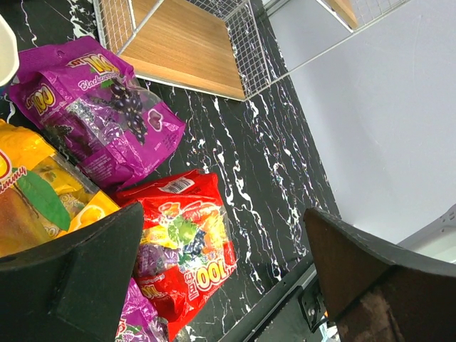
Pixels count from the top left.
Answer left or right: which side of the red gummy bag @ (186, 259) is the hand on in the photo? Right
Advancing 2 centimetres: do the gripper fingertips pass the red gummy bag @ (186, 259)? No
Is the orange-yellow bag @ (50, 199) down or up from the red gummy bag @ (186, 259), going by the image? Up
